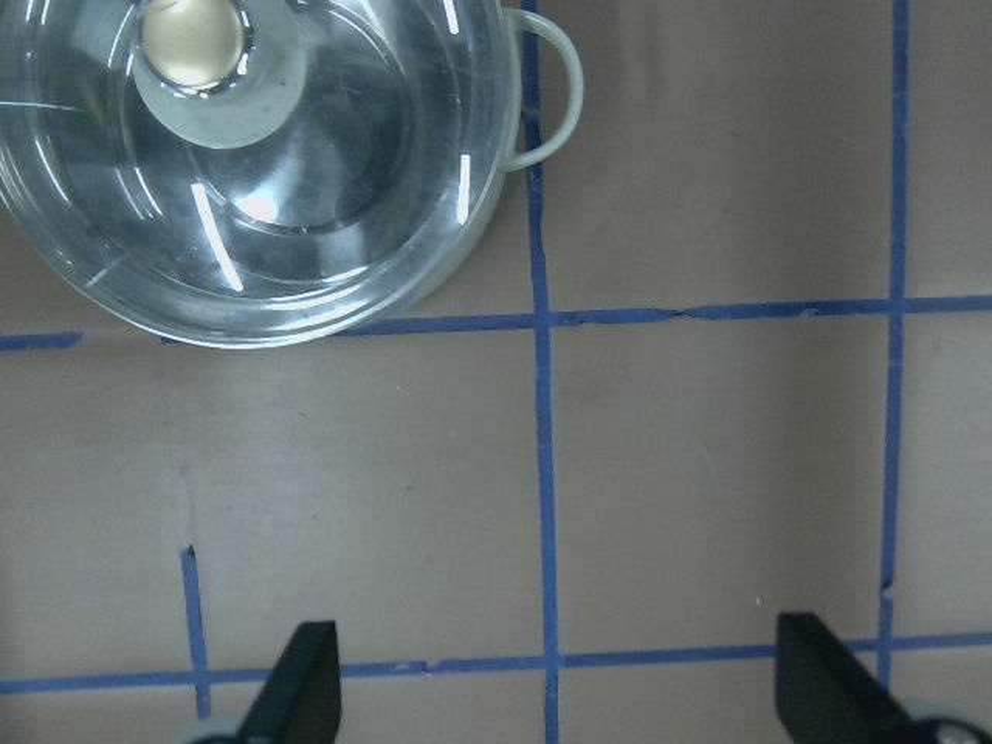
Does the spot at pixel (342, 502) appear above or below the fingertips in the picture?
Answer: above
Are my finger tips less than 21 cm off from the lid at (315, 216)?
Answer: no
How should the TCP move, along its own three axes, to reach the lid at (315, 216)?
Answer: left: 12.0 cm / up: 11.9 cm / forward: 27.5 cm
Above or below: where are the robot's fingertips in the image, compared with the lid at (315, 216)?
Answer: below
